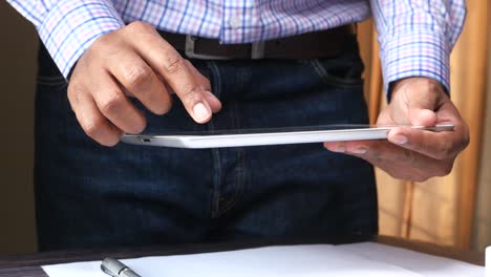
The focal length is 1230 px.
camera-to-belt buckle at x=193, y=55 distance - 1.169 m
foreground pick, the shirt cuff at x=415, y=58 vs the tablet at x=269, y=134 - the tablet
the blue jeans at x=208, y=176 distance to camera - 1.169 m
